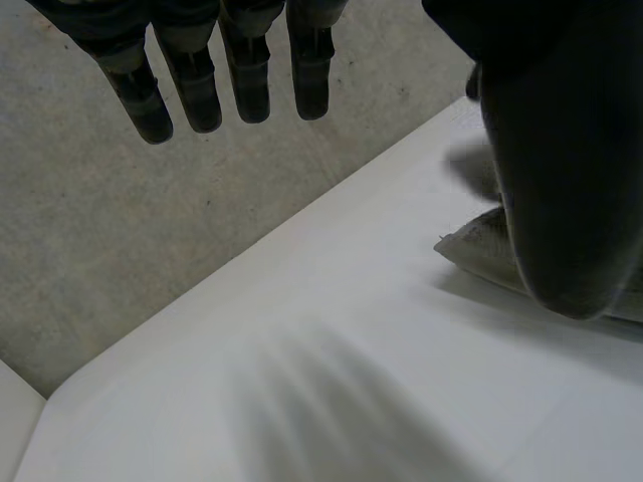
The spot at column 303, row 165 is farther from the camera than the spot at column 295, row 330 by 0.314 m.
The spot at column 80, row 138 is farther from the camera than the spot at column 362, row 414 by 0.292 m.
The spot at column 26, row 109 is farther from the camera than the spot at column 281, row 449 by 0.253 m.
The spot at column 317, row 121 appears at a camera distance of 0.689 m.
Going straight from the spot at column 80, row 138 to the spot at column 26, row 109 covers 0.068 m.
